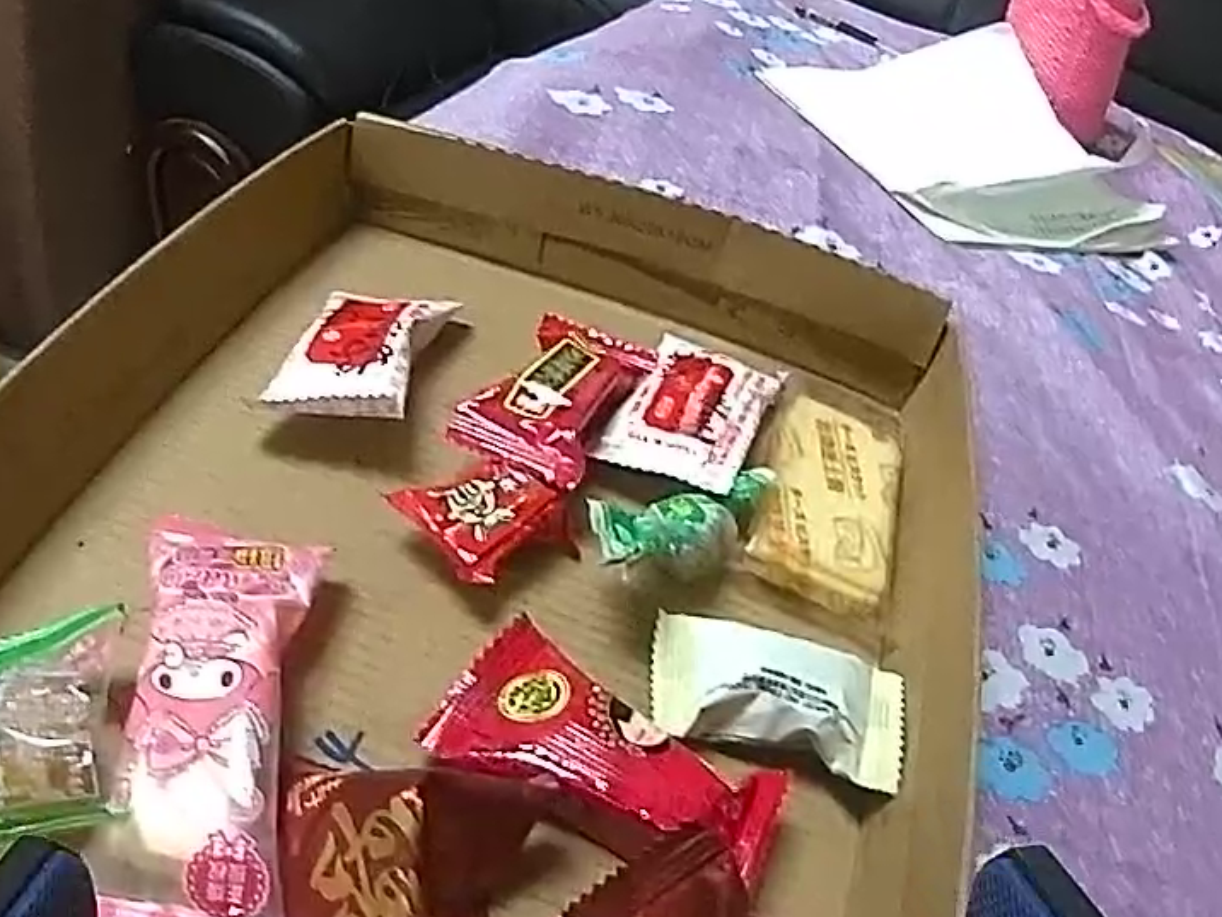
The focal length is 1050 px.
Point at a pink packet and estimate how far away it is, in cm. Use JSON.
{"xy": [188, 852], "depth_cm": 16.2}
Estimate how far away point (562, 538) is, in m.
0.25
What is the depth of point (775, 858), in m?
0.20
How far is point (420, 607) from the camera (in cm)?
22.7
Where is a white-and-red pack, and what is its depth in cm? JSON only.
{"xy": [692, 420], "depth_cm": 26.9}
